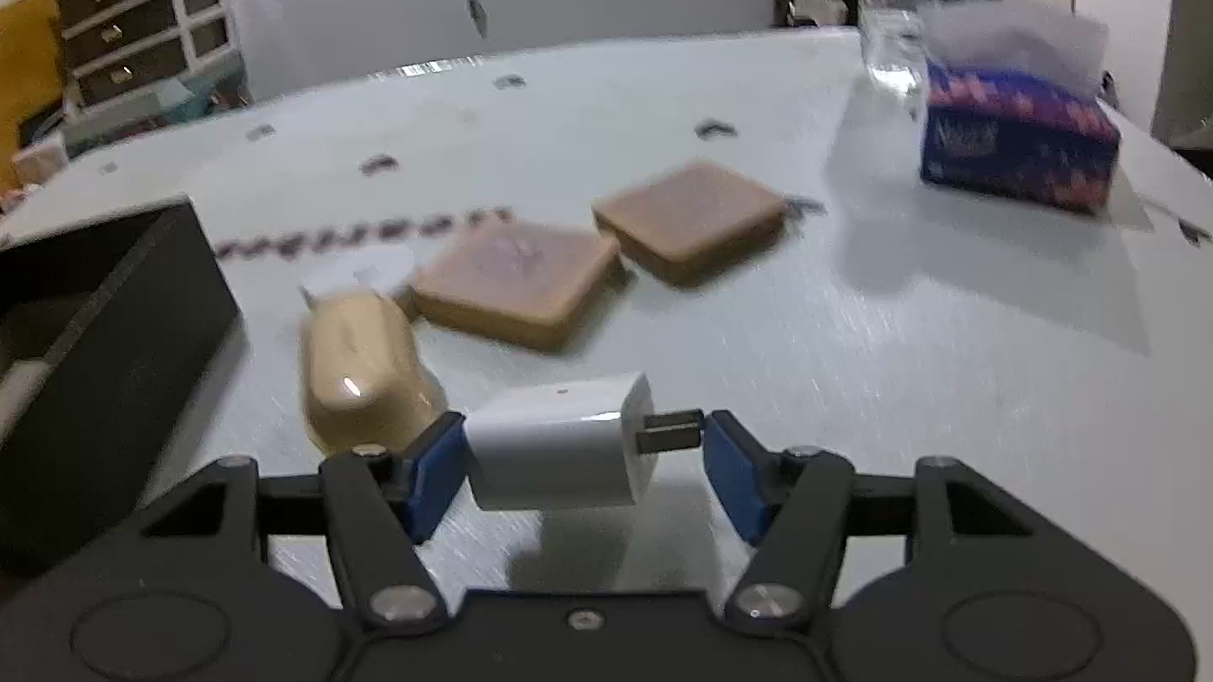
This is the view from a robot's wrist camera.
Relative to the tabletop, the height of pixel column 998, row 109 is 2 inches.
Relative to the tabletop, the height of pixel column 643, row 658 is 4 inches.
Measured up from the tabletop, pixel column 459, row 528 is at 0 inches.
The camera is 6 inches above the tabletop.
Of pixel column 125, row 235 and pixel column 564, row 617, pixel column 125, row 235 is lower.
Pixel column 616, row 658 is 4 inches above the tabletop.
